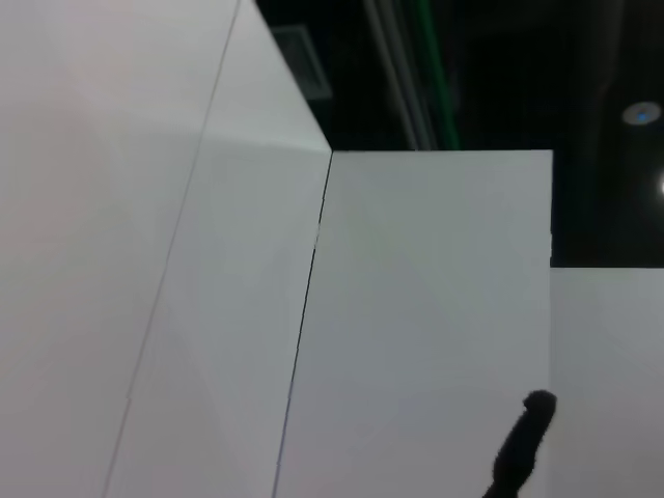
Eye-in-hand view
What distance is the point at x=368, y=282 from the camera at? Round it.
109 centimetres
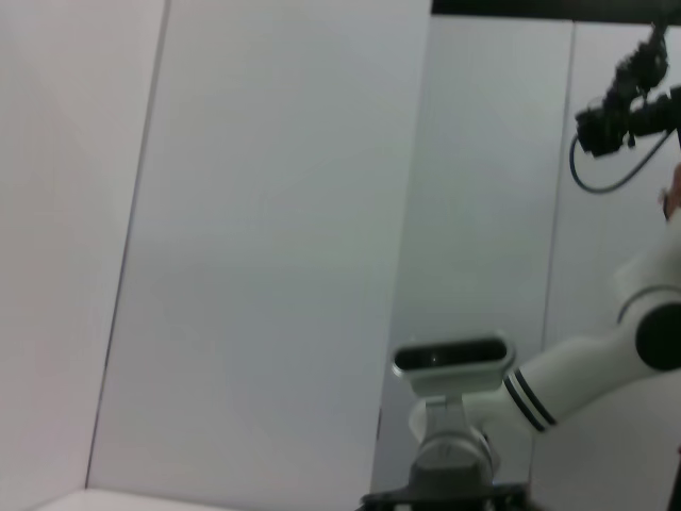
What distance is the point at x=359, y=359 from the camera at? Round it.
89 centimetres
